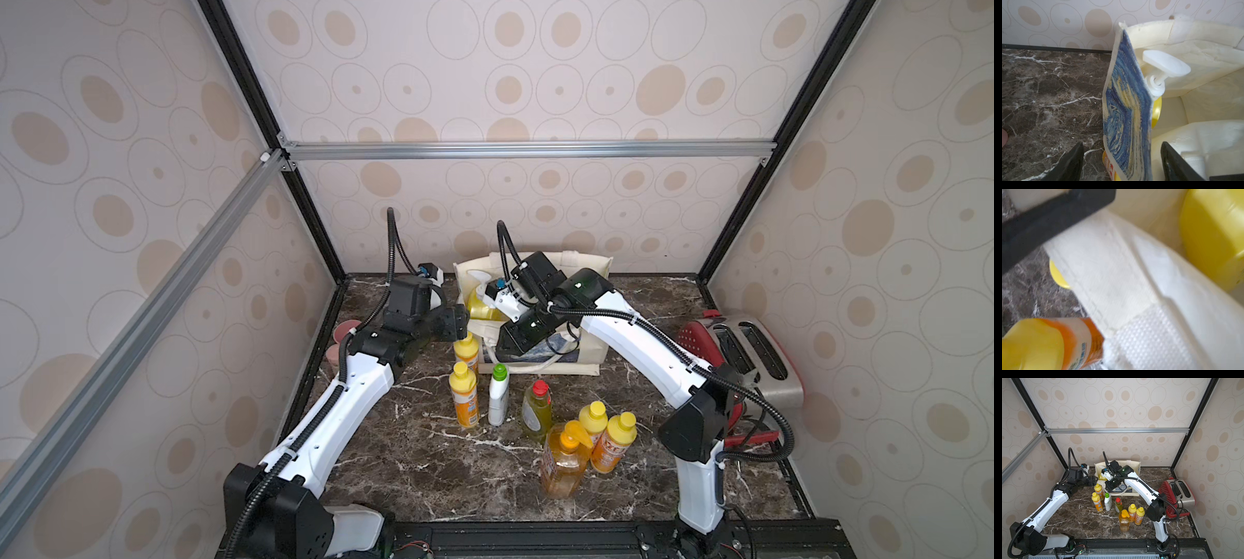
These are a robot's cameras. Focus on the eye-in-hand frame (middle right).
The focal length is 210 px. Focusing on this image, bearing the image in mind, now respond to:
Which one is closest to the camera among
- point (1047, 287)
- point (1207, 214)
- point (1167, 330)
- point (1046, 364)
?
point (1167, 330)

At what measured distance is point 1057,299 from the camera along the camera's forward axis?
1.318 feet

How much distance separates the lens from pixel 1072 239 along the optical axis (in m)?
0.09

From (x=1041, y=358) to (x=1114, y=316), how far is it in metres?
0.09

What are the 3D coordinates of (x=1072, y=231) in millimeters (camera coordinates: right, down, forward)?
(-21, -19, 90)

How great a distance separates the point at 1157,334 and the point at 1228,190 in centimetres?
8.6

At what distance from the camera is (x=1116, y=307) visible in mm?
95

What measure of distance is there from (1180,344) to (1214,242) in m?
0.07

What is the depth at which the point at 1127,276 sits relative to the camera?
0.09m

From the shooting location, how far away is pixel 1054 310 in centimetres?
40.1

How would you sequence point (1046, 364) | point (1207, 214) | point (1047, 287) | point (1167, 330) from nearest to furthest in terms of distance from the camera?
point (1167, 330), point (1207, 214), point (1046, 364), point (1047, 287)

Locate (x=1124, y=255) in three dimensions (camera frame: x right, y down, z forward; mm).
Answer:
(1, -10, 92)

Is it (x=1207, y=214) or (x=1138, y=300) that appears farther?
(x=1207, y=214)

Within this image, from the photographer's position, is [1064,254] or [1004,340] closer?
[1064,254]

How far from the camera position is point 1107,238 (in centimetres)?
9.1

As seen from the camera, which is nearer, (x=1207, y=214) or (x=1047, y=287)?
(x=1207, y=214)

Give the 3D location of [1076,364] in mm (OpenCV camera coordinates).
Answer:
(-42, 74, 189)

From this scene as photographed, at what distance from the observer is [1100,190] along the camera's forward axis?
77 mm

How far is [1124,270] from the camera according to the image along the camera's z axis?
9.2 centimetres

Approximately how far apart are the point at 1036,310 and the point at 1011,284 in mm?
86

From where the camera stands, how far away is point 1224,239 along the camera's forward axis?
4.88 inches

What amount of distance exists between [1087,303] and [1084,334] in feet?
0.37
